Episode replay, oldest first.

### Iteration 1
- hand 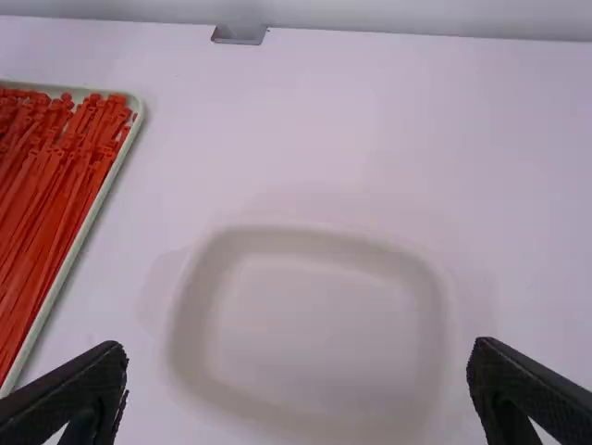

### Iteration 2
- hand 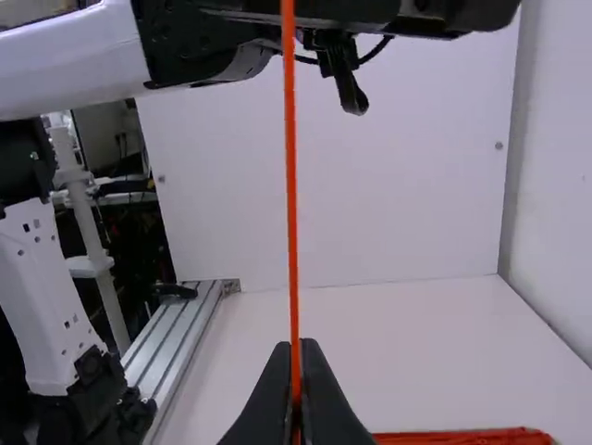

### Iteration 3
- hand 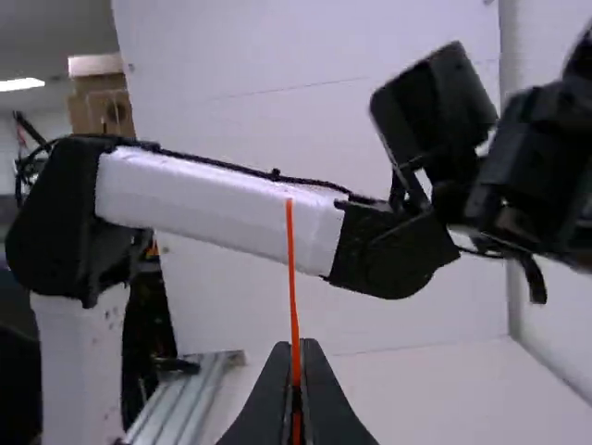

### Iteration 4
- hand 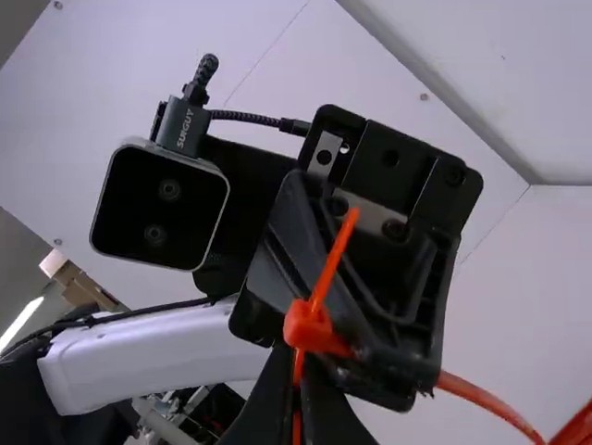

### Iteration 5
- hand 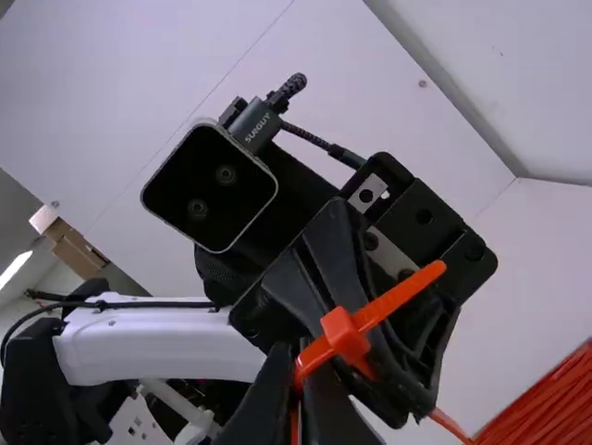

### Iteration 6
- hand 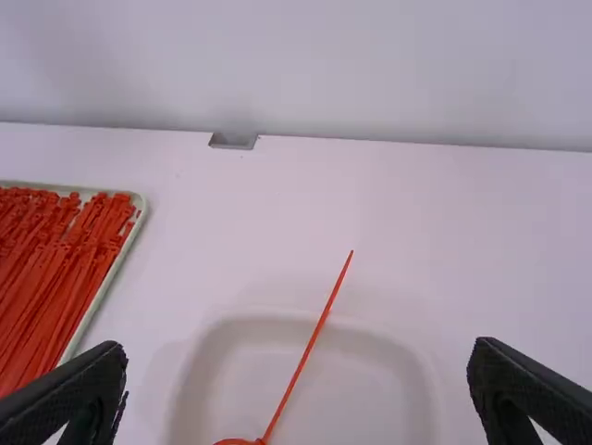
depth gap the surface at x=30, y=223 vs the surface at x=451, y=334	102 millimetres.
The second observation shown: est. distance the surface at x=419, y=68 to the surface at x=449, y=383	576 millimetres.
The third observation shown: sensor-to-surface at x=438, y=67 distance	212 millimetres.
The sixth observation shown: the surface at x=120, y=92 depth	510 millimetres.
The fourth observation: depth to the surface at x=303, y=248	98 millimetres.
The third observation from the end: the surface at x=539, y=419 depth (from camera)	421 millimetres.
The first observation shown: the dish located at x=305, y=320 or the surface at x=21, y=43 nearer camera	The dish located at x=305, y=320.
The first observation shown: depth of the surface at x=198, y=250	268 millimetres.
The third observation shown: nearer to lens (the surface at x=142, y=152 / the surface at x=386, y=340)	The surface at x=142, y=152.
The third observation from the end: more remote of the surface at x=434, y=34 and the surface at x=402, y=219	The surface at x=434, y=34.
